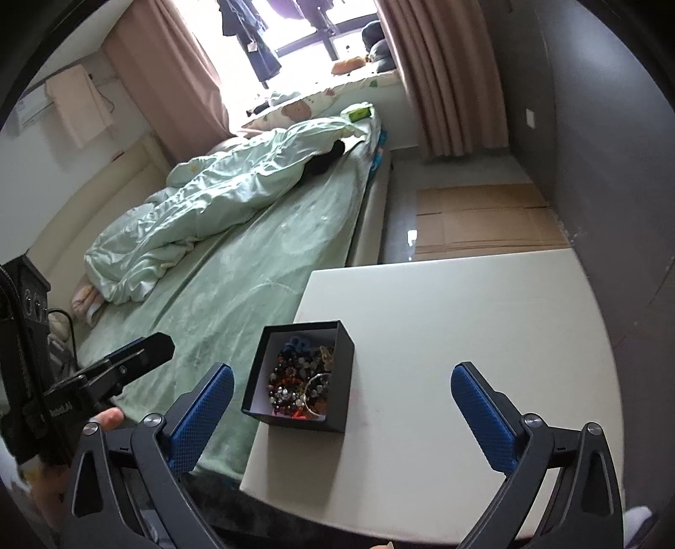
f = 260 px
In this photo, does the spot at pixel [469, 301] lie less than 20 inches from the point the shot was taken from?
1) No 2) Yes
2
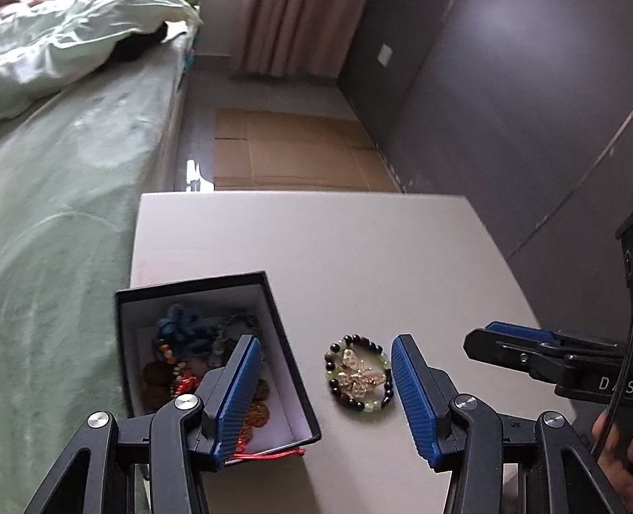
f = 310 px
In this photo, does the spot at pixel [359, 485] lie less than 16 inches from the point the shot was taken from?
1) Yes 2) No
1
